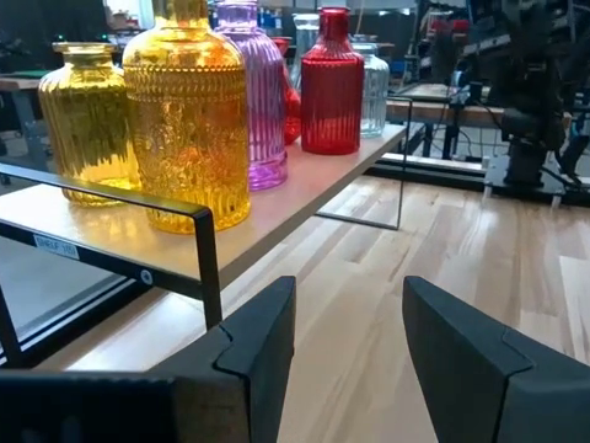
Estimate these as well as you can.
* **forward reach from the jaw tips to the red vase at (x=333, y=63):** 10.9 inches
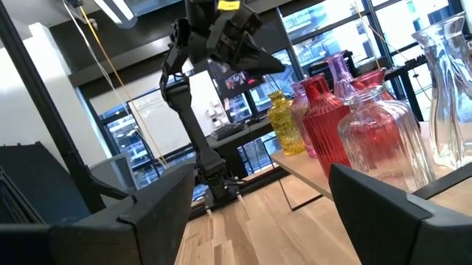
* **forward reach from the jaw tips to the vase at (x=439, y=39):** 4.7 inches
